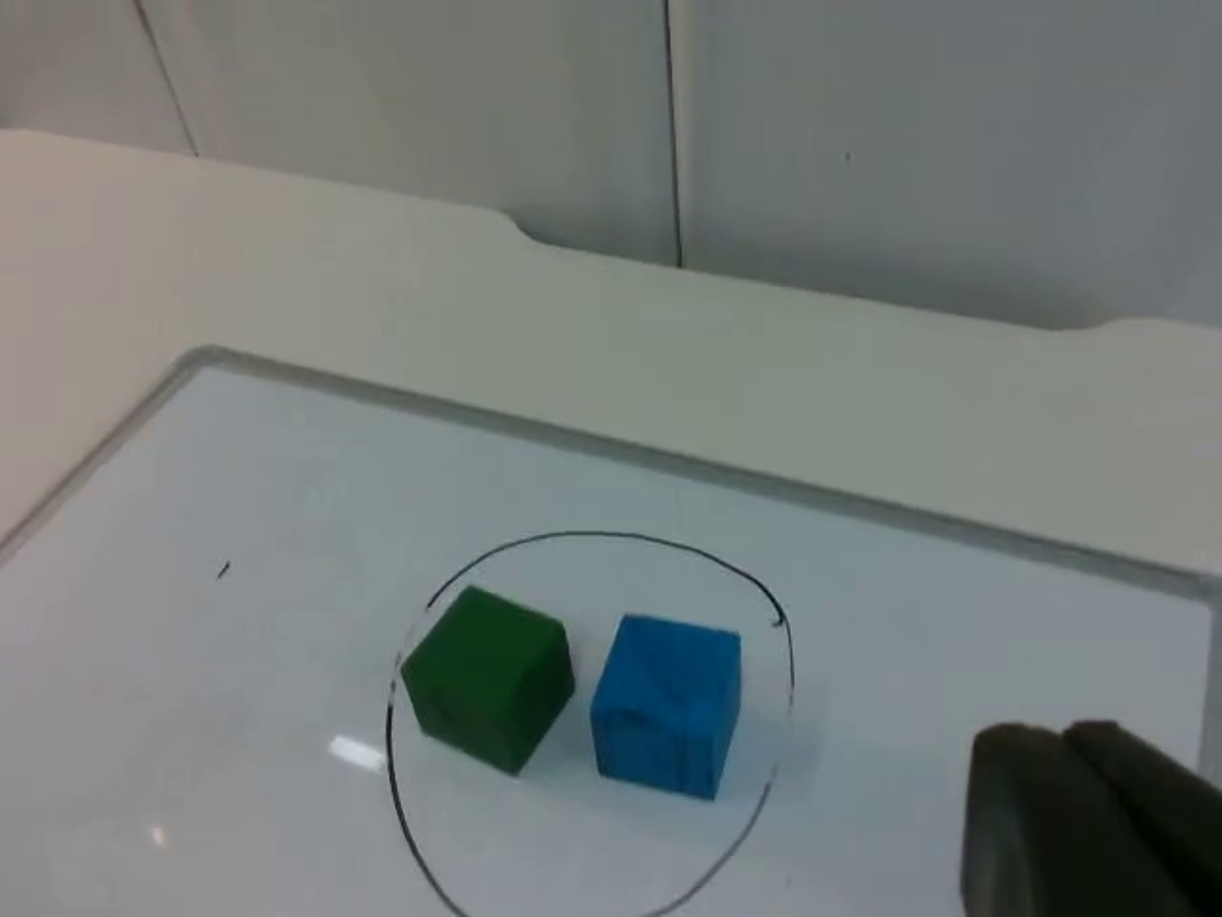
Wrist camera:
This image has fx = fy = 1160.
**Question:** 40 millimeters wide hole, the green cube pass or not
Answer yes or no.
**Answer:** no

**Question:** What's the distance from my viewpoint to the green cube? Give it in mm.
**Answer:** The distance from the camera to the green cube is 462 millimeters.

